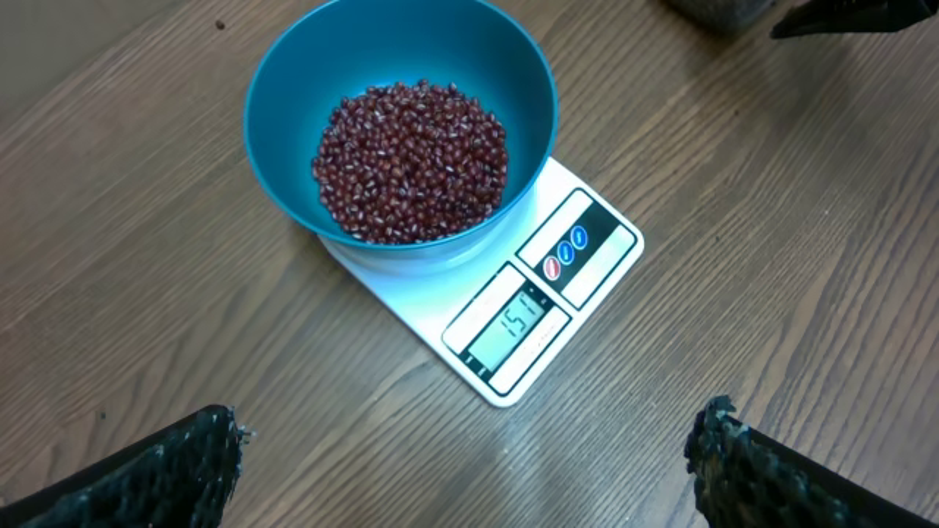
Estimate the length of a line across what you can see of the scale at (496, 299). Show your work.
True size ≈ 15.0 cm
Edges: (413, 327), (563, 166)
Size in the image = √((563 − 413)² + (327 − 166)²) = 220 px
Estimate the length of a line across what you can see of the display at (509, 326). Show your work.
True size ≈ 5.1 cm
Edges: (480, 360), (533, 300)
Size in the image = √((533 − 480)² + (360 − 300)²) = 80 px
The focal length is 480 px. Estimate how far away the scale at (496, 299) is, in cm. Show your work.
Distance = focal length × true size ÷ size in the image = 480 × 15.0 ÷ 220 = 32.7 cm
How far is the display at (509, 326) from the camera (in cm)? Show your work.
Distance = focal length × true size ÷ size in the image = 480 × 5.1 ÷ 80 = 30.6 cm
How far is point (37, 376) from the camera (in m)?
0.308
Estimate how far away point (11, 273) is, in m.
0.331
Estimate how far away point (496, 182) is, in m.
0.301
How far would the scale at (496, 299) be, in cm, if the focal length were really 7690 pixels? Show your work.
Distance = focal length × true size ÷ size in the image = 7690 × 15.0 ÷ 220 = 524.3 cm
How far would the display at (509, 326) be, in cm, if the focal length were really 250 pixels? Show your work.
Distance = focal length × true size ÷ size in the image = 250 × 5.1 ÷ 80 = 15.9 cm
